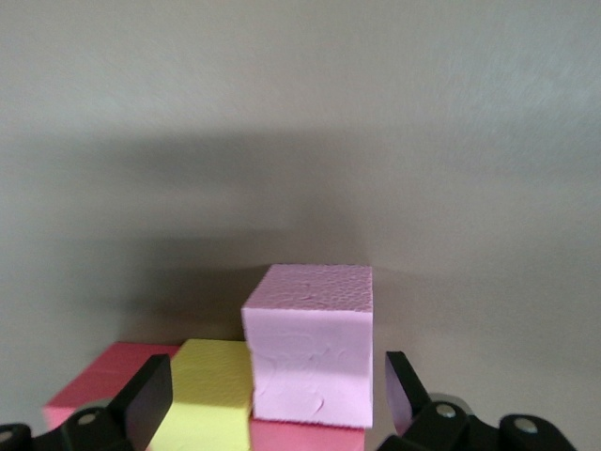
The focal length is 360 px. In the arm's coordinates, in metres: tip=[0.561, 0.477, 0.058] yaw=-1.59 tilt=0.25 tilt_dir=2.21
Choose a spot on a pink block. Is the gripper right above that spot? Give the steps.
Pink block: at (310, 343)
Going straight down, the gripper lands at: (278, 359)
Offset right in the picture ~ 0.015 m
Offset up in the picture ~ 0.011 m
Picture right, in the arm's axes = (cos(yaw), sin(yaw)) = (cos(-1.59), sin(-1.59)) = (-0.019, -1.000)
Picture up, in the arm's axes = (-sin(yaw), cos(yaw)) = (1.000, -0.019)
Move = offset right * picture right + offset up * picture up = 0.015 * (-0.019, -1.000) + 0.011 * (1.000, -0.019) = (0.011, -0.015) m
Target = tip + move = (0.561, 0.477) + (0.011, -0.015) = (0.572, 0.462) m
Length of the move = sqrt(0.011**2 + (-0.015)**2) = 0.019 m
Lined up (within 0.02 m)? 0.019 < 0.02, so yes
